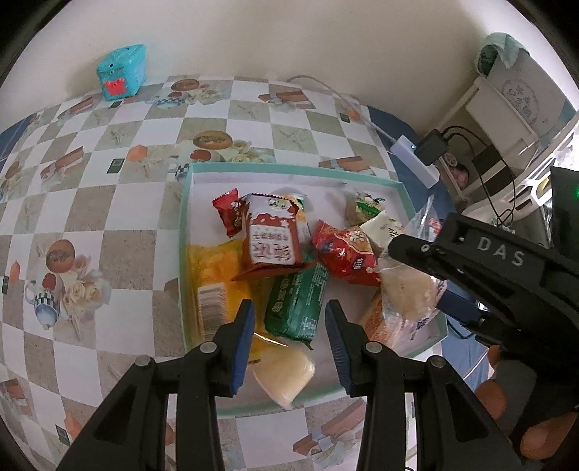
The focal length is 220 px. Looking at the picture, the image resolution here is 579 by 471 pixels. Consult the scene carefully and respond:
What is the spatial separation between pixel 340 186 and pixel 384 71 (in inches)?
13.60

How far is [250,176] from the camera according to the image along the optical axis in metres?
0.24

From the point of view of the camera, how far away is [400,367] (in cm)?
6.3

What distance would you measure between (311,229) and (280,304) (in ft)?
0.32

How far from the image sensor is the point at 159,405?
0.05 metres

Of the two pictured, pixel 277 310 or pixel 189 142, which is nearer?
pixel 277 310

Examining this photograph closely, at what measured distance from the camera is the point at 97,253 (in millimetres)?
166

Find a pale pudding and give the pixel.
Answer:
[286,373]

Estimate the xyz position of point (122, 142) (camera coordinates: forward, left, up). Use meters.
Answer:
(0.215, 0.227, 0.145)

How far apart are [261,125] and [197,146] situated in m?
0.10

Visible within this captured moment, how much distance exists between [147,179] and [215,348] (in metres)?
0.23

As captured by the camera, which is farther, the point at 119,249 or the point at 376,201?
the point at 376,201

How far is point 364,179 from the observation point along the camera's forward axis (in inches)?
10.91

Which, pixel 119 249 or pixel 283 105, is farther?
pixel 283 105

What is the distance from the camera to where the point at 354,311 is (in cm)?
22.5

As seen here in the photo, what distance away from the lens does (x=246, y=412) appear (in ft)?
0.46

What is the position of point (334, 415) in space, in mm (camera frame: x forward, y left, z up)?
(178, -47, -169)

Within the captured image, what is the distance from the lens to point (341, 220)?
0.867 ft
